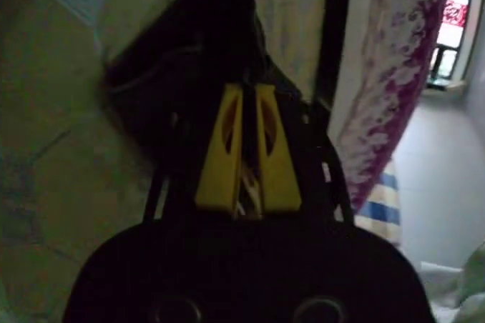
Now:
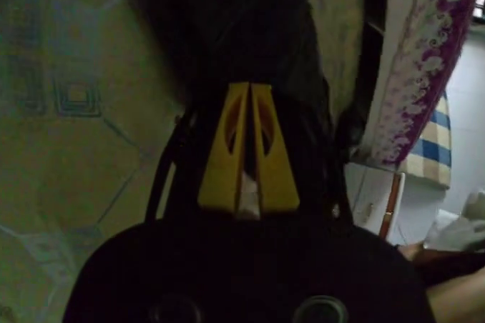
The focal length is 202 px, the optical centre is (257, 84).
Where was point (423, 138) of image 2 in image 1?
[371, 200]
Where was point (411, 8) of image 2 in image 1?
[360, 90]
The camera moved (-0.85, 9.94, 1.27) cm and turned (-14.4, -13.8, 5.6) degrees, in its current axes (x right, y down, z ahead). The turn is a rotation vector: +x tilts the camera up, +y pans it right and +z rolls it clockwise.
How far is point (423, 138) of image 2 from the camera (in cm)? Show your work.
Same point in image 1: (371, 200)
Lens distortion: too large to triangulate
Depth by eye ≈ 163.9 cm
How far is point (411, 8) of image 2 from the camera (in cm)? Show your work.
Same point in image 1: (360, 90)
Lens distortion: too large to triangulate
Depth by eye ≈ 67.9 cm
